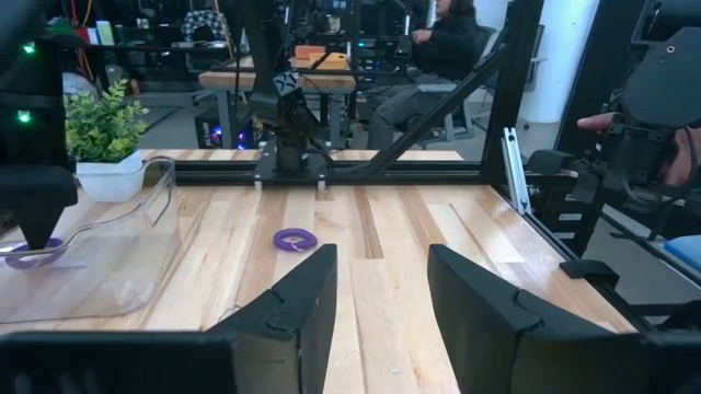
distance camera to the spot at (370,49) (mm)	2650
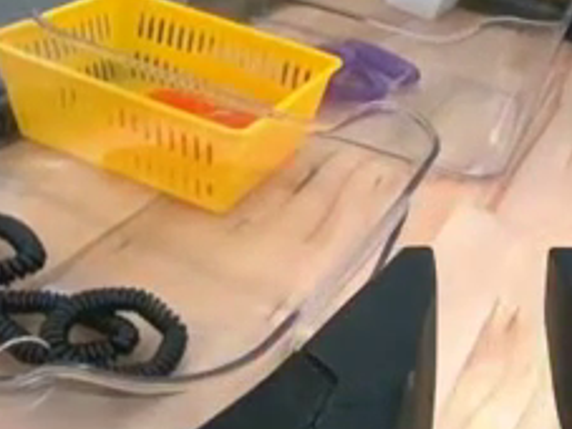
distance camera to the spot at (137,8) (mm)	512
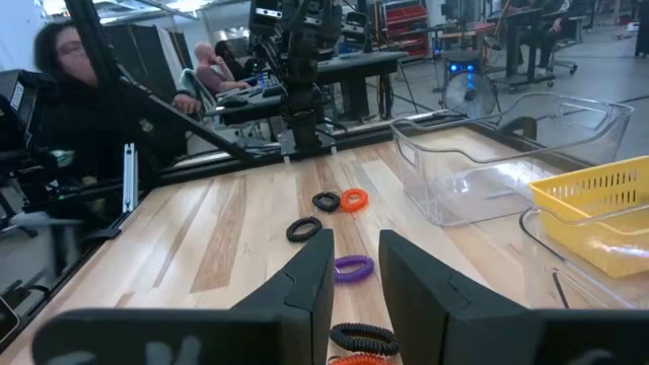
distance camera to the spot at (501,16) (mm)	3731
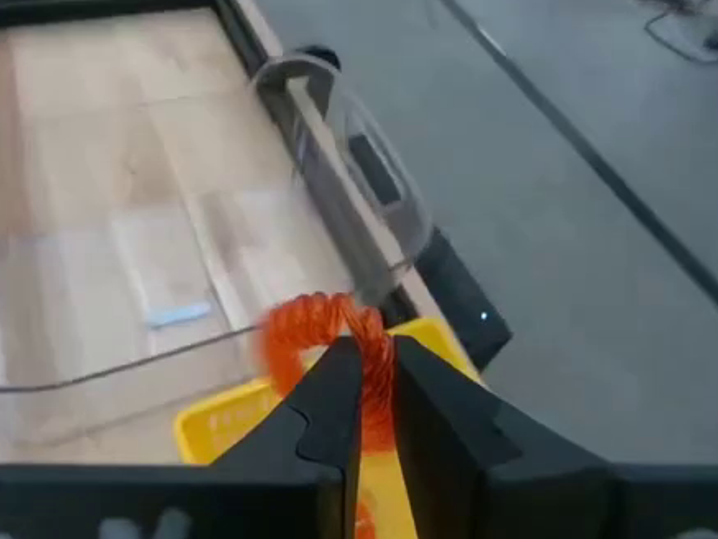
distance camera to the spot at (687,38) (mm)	2418
